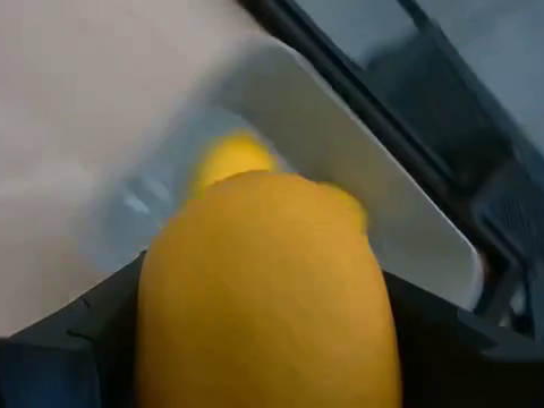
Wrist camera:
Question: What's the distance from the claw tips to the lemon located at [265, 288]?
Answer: I estimate 4.5 centimeters.

